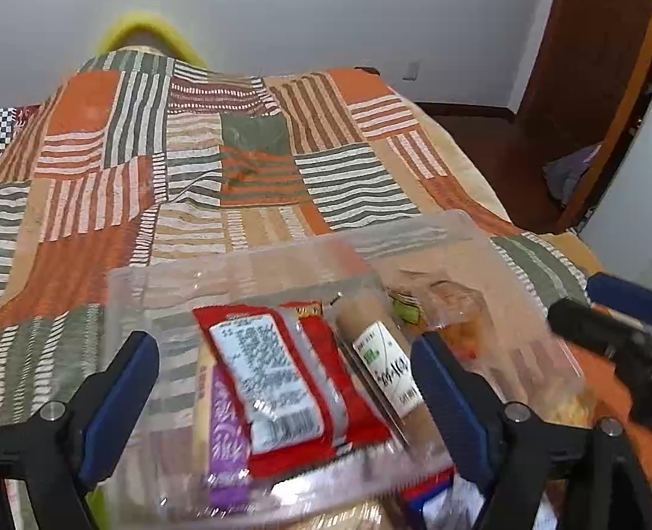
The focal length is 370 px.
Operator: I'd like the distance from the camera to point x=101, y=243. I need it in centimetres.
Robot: 34.4
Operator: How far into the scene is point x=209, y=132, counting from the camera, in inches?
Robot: 19.2
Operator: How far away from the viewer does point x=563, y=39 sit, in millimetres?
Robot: 1433
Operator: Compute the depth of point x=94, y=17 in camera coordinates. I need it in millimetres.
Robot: 928
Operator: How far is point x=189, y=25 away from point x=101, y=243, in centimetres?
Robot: 121.3
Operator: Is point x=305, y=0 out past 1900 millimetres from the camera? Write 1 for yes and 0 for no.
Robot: 0
